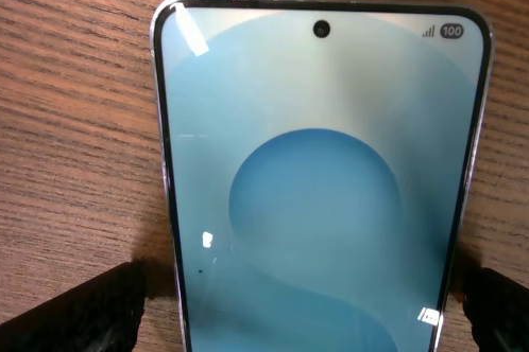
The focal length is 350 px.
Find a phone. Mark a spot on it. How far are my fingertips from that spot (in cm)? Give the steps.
Where the fingertips would meet: pixel (307, 283), depth ≈ 9.5 cm
Phone: pixel (321, 92), depth ≈ 7.7 cm
Ahead = object depth − fingertip depth = 7.7 − 9.5 = -1.8 cm
Right of the fingertips ≈ 0.3 cm
Down from the fingertips ≈ -4.9 cm
Straight-line distance = √(ahead² + right² + down²) = √((-1.8)² + 0.3² + (-4.9)²) = 5.2 cm
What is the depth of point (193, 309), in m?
0.096
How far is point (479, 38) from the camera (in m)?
0.076
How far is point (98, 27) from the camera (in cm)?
7.8
